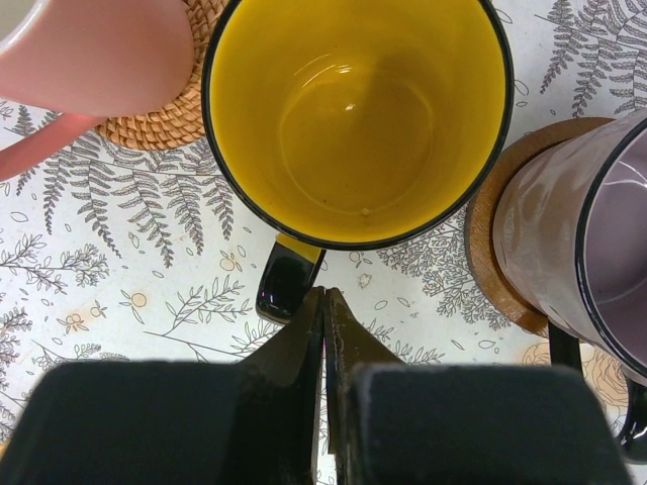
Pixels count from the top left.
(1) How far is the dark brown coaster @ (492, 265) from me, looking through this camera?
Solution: 195 mm, roughly.
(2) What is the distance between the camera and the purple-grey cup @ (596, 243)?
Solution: That's 186 mm.
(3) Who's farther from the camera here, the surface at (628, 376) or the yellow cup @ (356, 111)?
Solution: My answer is the yellow cup @ (356, 111).
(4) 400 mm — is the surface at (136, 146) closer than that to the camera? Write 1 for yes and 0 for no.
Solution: 1
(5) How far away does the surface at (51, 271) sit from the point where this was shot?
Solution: I'd estimate 224 mm.
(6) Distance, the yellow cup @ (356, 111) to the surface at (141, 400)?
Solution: My estimate is 179 mm.
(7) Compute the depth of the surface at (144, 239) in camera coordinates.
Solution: Roughly 218 mm from the viewpoint.
